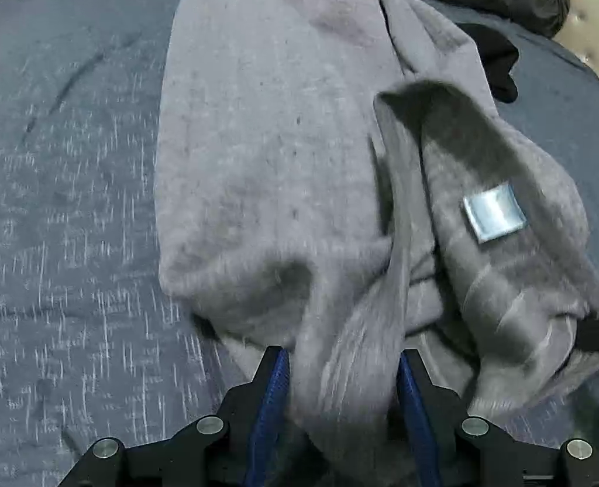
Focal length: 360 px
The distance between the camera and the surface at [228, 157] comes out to sixteen centimetres.
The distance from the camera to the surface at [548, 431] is fourteen centimetres.
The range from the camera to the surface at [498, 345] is thirteen centimetres.
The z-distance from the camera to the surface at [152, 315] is sixteen centimetres.
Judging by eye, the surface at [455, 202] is fourteen centimetres from the camera.
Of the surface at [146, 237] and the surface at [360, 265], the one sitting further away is the surface at [146, 237].
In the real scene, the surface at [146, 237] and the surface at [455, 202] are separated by fifteen centimetres, point to point.
